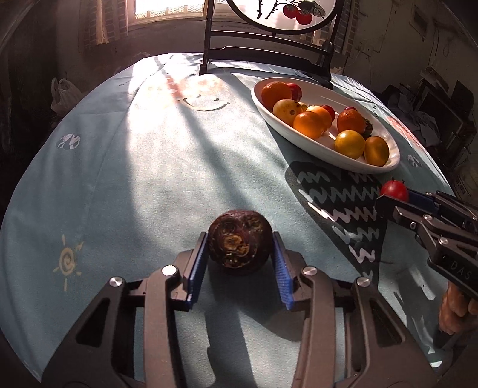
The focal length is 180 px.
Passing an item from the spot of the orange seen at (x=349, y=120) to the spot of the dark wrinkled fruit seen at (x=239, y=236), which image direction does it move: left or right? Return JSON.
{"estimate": "left"}

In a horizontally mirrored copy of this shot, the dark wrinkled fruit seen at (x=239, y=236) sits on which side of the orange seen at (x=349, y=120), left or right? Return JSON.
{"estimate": "right"}

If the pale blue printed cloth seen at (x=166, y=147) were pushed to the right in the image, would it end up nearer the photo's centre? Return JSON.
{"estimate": "yes"}

